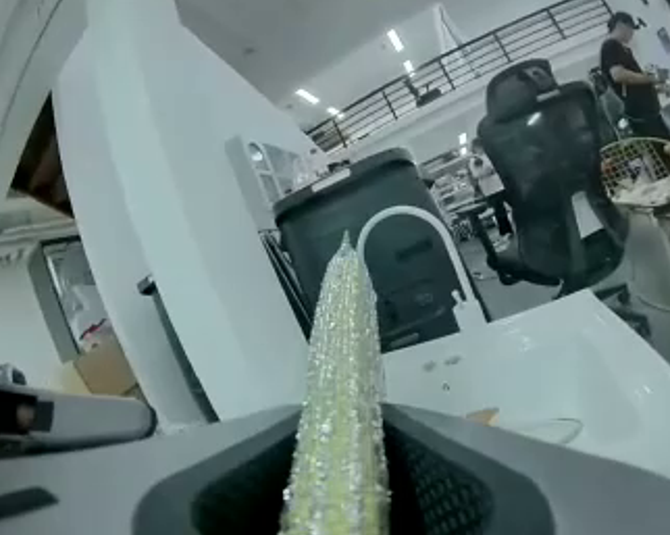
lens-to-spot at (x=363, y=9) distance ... 188.6 in.
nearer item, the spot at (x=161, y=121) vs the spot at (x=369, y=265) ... The spot at (x=161, y=121).
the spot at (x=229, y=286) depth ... 29.8 in.
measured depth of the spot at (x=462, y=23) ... 194.3 in.
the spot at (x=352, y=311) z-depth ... 4.4 in.
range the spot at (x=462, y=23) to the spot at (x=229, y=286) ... 275.5 in.
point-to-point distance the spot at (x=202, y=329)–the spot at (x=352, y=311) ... 29.6 in.
